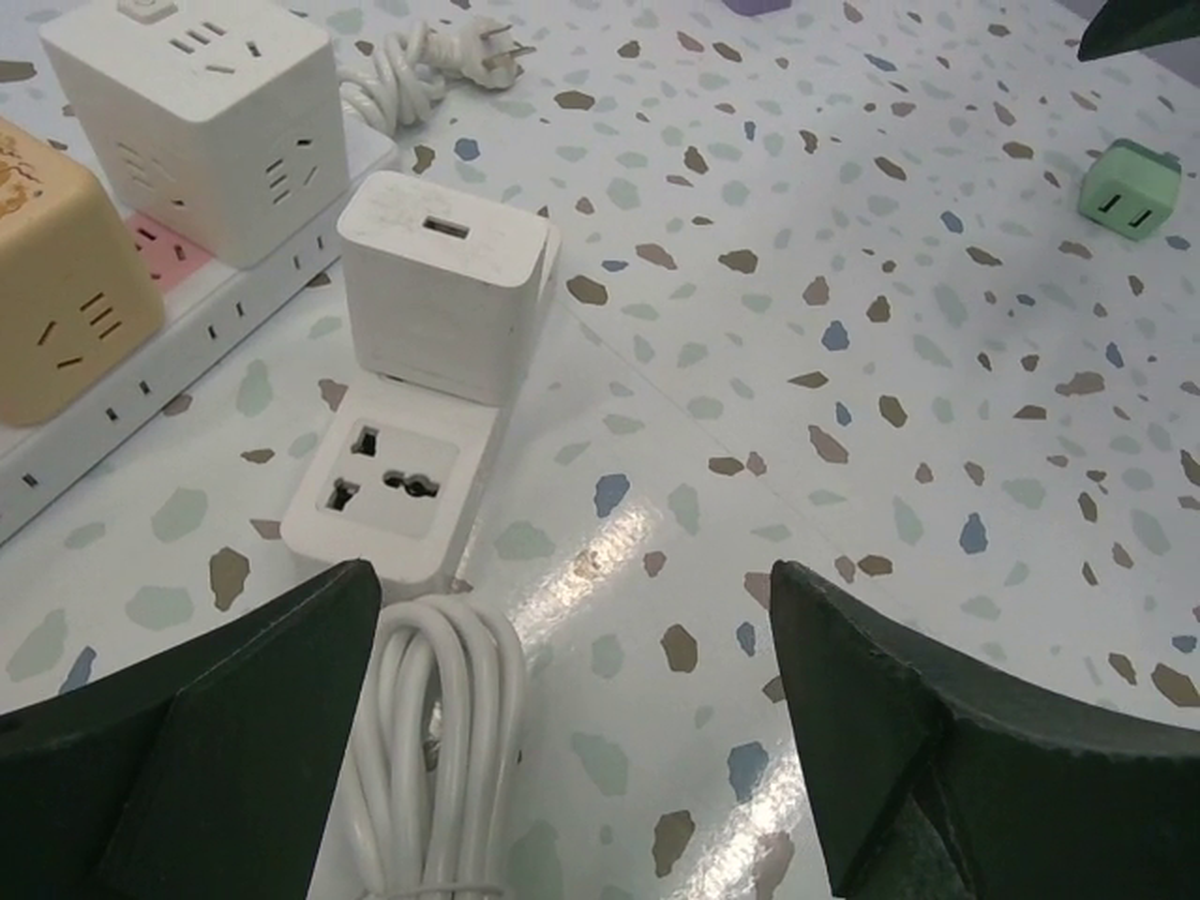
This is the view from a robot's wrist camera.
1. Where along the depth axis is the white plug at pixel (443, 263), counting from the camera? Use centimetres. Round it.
About 19 centimetres from the camera.
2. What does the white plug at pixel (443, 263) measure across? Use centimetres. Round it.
About 5 centimetres across.
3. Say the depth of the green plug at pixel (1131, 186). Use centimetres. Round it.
Roughly 39 centimetres.
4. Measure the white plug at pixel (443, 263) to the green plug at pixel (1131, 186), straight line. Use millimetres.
About 393 millimetres apart.
